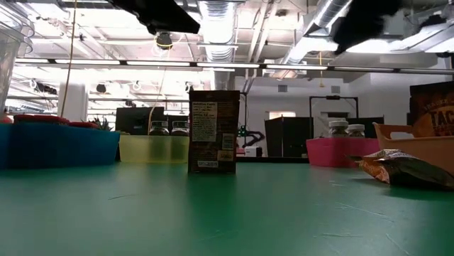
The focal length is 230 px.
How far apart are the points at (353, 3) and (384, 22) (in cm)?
11.2
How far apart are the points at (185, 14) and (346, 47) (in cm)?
27.3
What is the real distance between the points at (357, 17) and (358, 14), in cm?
0.4
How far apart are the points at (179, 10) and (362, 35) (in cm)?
30.3
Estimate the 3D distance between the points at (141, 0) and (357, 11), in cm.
29.3
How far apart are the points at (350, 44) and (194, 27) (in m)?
0.263
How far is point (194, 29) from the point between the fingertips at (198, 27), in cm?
1.0
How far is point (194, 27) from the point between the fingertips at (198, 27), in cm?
1.5
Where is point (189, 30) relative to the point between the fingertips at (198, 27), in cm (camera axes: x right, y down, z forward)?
-1.6, 0.3, 0.6
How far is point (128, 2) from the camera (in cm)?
37.1
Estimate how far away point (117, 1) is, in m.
0.372
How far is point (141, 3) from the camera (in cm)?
31.7
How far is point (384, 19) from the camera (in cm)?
38.2
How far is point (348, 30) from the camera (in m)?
0.322
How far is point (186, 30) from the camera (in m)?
0.422
